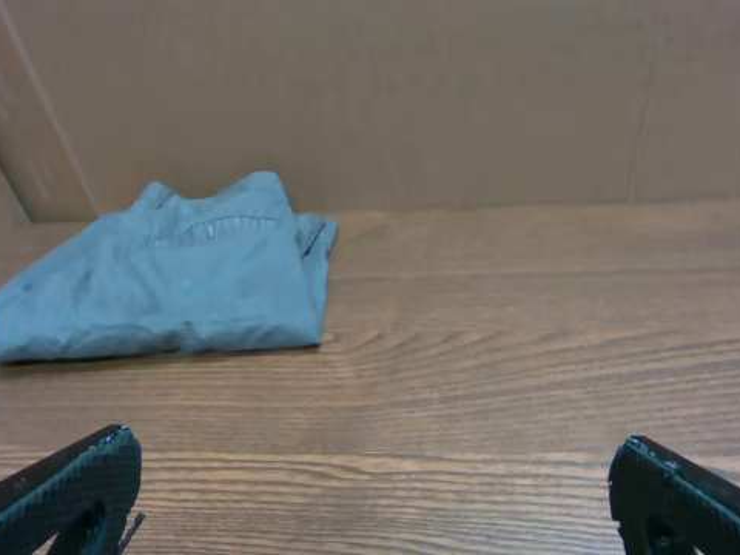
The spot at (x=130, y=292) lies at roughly 415 mm from the camera.
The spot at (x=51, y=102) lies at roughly 578 mm from the camera.
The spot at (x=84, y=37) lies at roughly 532 mm from the camera.
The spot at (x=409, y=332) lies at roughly 401 mm from the camera.
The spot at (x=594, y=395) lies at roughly 325 mm from the camera.
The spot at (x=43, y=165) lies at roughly 628 mm from the camera.
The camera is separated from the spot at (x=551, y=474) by 278 mm.
